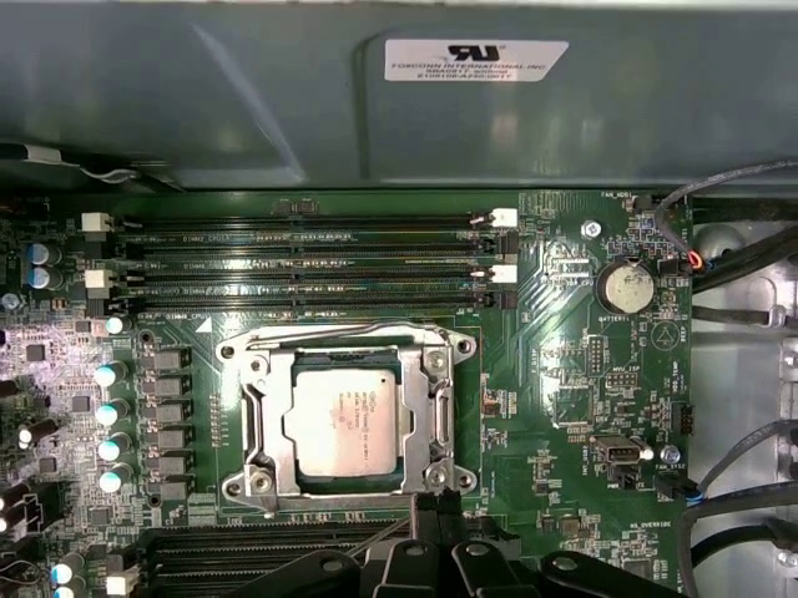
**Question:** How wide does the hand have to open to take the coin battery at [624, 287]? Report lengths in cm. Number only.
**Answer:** 2.3

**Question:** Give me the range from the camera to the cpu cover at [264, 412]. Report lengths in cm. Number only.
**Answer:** 19.2

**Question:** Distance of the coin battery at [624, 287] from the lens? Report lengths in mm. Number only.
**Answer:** 196

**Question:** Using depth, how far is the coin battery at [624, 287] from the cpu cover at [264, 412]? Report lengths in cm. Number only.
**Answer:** 15.0

